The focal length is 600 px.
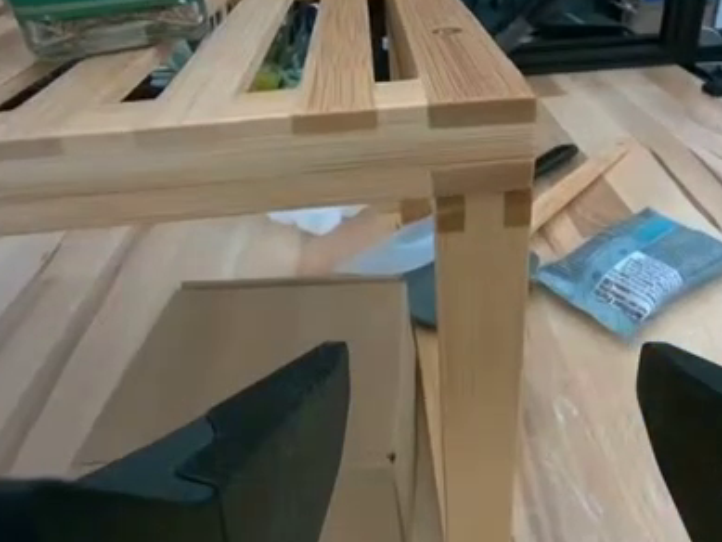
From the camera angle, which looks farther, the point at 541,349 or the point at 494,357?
the point at 541,349

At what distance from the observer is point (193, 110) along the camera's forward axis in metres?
0.115

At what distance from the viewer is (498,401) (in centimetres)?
15.0

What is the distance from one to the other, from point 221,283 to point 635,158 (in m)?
0.335

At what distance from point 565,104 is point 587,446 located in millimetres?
399

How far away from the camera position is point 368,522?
0.674ft

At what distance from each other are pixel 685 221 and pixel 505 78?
1.029 feet

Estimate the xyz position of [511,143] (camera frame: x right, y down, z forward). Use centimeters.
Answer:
(2.8, -2.4, 10.9)

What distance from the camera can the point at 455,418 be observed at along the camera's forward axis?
0.507ft

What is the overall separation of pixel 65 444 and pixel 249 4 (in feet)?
0.686

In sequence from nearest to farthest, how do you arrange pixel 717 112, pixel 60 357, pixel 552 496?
pixel 552 496 < pixel 60 357 < pixel 717 112

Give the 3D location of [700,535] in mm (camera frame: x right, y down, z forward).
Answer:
(47, 37, 79)

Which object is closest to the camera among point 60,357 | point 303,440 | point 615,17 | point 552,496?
point 303,440

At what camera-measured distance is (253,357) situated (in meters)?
0.240

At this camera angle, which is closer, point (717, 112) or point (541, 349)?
point (541, 349)

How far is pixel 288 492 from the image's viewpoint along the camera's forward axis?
0.253 ft

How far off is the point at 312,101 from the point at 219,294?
0.176m

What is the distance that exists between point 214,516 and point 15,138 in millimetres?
83

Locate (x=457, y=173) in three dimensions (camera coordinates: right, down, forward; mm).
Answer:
(19, -19, 113)

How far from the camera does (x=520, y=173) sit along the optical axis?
113 millimetres

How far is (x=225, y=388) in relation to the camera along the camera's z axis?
22.8 cm

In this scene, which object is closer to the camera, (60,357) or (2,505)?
(2,505)

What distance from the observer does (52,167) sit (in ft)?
0.368
